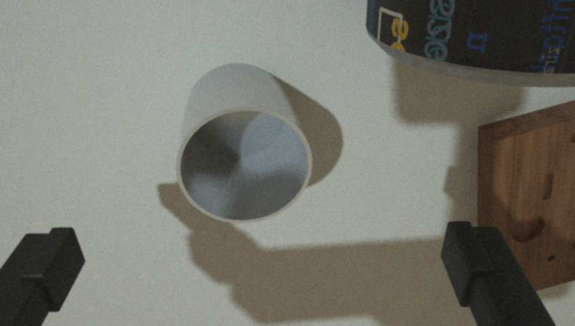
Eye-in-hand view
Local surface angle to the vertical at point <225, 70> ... 3 degrees
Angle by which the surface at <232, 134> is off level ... 0 degrees
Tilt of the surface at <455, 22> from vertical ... 40 degrees
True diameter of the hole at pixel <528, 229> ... 1.7 centimetres
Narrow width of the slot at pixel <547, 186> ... 0.4 centimetres
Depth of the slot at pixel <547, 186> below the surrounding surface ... 0.3 centimetres
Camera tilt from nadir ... 32 degrees
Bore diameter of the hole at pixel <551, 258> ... 0.4 centimetres
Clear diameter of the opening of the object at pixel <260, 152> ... 4.2 centimetres
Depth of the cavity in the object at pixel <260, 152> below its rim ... 4.3 centimetres
